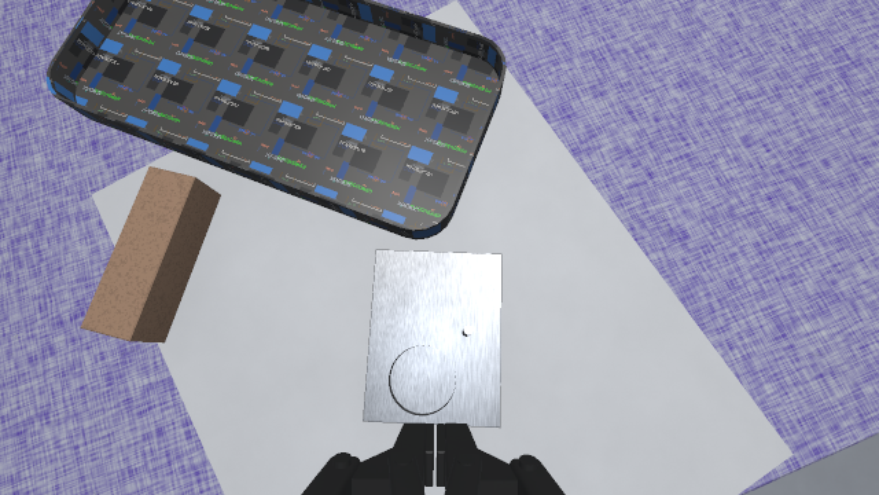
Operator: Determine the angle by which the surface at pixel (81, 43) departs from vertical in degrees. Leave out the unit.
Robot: 0
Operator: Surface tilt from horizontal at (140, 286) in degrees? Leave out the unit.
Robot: 1
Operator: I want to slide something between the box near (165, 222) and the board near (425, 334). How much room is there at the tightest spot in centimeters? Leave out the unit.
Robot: 13.2
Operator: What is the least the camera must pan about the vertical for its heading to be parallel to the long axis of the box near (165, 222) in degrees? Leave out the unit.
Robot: 19
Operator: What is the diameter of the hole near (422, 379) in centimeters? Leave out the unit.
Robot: 4.6
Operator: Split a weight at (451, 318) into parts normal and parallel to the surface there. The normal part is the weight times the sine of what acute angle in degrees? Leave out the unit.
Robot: 90
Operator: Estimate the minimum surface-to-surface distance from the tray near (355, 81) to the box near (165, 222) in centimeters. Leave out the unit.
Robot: 2.0
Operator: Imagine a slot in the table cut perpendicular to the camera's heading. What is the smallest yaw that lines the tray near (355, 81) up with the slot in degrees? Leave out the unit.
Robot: 21
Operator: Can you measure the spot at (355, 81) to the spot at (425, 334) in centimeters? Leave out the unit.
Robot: 21.3
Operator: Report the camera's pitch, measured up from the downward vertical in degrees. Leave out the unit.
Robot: 13
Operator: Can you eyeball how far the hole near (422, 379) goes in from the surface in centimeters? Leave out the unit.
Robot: 1.1
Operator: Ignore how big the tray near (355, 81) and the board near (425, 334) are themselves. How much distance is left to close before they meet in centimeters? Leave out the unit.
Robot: 1.1
